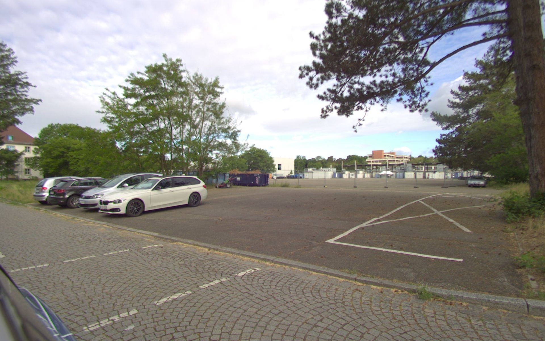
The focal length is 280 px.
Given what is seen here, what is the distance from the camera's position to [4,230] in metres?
8.12

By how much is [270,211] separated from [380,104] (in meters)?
6.37

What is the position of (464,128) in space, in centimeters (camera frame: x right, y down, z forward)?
(2603, -531, 3763)

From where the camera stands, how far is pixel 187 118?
20.0 meters

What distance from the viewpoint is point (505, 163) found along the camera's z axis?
3393 centimetres

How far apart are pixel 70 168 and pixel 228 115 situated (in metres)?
60.5

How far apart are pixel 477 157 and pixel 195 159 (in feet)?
121

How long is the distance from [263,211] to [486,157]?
137ft

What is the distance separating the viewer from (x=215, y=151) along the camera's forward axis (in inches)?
934

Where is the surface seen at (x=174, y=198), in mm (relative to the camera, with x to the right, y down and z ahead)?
(-3942, 1196, 11971)

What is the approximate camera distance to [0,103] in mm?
60011

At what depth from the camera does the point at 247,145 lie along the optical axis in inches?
1005

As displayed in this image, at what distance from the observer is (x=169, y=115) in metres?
20.3

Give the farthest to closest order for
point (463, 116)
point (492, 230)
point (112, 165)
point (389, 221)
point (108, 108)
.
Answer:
point (463, 116) > point (108, 108) > point (112, 165) > point (389, 221) > point (492, 230)

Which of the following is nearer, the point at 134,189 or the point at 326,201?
the point at 134,189

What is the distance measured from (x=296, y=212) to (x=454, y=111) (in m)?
44.5

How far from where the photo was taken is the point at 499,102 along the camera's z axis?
34543 millimetres

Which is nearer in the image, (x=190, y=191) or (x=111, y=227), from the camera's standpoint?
(x=111, y=227)

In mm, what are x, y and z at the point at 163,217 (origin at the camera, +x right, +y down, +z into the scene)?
(-3839, 1708, 10391)

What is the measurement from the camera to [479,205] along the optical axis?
464 inches

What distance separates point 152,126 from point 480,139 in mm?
39672

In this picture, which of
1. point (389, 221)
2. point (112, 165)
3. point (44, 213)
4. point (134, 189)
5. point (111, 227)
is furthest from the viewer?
point (112, 165)

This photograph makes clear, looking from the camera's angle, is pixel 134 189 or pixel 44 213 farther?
pixel 44 213
